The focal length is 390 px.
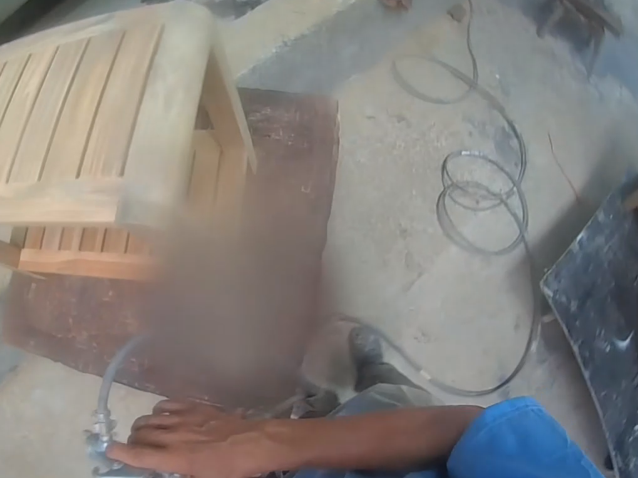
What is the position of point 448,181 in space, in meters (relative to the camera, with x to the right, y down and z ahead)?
(0.553, -0.247, 1.548)

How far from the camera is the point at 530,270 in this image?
1457 millimetres

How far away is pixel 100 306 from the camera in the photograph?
28.46 inches

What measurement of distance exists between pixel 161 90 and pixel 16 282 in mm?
721

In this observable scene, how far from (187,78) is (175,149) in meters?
0.089

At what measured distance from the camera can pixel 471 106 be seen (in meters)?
1.732

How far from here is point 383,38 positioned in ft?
5.522

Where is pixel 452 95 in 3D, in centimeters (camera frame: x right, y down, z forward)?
(68.7, -70.4, 173.3)

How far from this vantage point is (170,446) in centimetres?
29.0

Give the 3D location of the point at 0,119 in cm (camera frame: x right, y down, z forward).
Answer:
(-37.5, -16.9, 33.9)

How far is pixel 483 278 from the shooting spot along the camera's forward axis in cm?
143.8

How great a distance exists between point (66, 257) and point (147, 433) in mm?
468

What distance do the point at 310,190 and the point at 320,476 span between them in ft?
1.874

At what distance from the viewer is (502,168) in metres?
1.621

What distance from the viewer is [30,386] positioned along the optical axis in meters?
1.217

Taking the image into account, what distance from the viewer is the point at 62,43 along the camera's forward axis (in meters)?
0.372

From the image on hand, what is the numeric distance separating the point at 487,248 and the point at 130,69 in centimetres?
144.9
